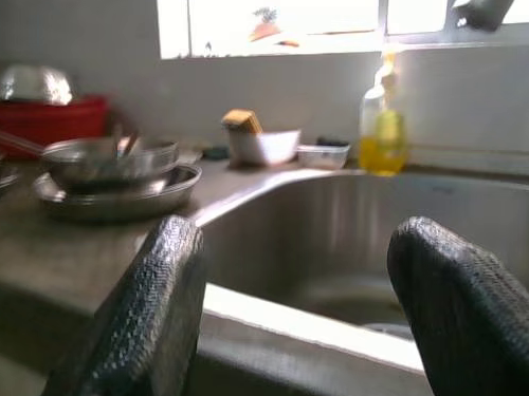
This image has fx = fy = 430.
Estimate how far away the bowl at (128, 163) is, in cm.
44.0
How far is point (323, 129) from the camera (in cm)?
75.6
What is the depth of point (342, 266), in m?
0.671
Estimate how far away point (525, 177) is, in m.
0.615
